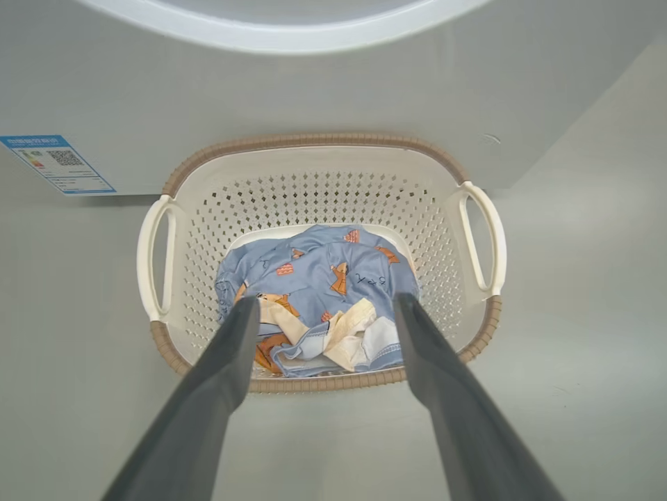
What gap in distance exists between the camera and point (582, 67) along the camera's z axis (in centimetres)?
28.4

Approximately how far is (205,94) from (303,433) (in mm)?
345

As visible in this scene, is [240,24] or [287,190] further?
[287,190]

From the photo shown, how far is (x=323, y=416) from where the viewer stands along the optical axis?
14.56 inches

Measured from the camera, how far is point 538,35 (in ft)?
0.837

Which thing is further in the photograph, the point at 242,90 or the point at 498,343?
the point at 498,343

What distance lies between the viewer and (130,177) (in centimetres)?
36.6

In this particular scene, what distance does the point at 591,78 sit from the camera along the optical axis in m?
0.293

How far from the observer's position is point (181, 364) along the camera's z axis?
0.234 metres

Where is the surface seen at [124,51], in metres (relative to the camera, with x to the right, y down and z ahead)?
(-0.151, -0.144, 0.242)

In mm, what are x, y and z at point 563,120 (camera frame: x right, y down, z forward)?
(223, -126, 338)

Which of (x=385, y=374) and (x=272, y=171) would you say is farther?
(x=272, y=171)

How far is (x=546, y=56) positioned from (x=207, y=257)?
35.2 centimetres

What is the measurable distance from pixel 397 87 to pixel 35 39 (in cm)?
26.7

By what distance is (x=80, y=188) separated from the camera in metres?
0.378

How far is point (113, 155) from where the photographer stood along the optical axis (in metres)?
0.333

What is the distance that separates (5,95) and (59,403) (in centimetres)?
29.4

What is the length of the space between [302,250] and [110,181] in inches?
8.85

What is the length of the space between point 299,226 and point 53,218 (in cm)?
30.0

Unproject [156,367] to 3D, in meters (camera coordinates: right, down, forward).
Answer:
(-0.192, 0.127, 0.357)

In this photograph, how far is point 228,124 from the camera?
0.317m
